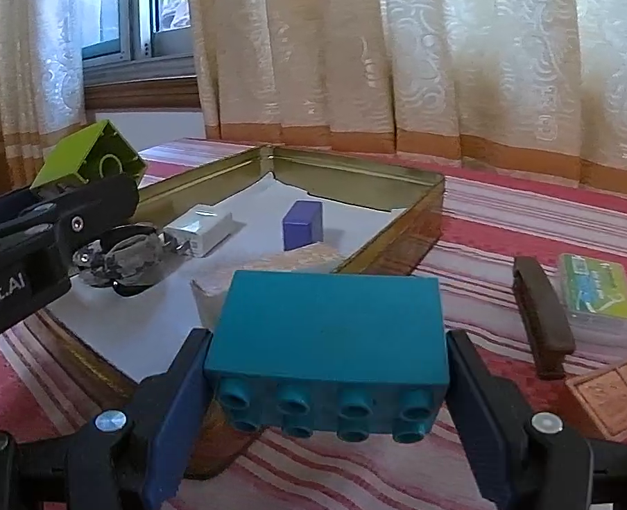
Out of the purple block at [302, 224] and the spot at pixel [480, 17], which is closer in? the purple block at [302, 224]
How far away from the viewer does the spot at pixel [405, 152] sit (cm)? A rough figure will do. 55 centimetres
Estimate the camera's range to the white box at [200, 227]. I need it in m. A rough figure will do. 0.31 metres
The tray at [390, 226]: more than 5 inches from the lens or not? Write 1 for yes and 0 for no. 1
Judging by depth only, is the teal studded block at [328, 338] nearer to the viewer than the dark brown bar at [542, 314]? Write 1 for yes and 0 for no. 1
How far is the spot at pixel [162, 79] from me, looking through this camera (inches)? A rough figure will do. 30 inches
